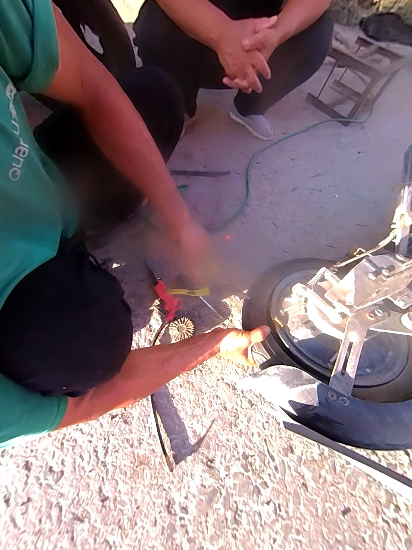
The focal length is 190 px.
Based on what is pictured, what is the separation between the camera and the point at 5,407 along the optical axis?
0.646 feet

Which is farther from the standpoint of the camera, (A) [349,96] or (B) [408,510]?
(A) [349,96]

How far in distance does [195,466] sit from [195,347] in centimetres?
32.3

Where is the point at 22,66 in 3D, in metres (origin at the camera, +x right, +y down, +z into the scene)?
(-0.180, -0.205, 0.188)

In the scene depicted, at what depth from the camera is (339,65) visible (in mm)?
1275

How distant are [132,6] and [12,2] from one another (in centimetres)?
171.4

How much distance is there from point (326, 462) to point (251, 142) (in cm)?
123.7

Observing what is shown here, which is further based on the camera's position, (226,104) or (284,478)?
(226,104)

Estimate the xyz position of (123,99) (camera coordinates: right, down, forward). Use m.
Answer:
(-0.129, -0.275, 0.302)

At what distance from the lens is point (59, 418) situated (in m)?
0.241

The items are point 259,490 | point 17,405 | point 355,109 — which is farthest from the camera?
point 355,109

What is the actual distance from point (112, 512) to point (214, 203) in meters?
0.934

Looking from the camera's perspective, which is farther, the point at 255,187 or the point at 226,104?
the point at 226,104

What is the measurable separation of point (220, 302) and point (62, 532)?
61.4 cm

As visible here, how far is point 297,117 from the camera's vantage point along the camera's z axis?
110.1cm

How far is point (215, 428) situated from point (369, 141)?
4.828 ft

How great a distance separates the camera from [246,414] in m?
0.511

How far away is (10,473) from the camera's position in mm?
423

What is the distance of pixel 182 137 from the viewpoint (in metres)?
0.932

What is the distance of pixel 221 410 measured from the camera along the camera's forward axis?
0.509 metres

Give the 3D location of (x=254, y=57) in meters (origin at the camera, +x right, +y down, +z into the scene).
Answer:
(0.132, -0.593, 0.533)

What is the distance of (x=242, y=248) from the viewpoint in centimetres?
71.8

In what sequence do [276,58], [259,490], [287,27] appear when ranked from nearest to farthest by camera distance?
1. [259,490]
2. [287,27]
3. [276,58]
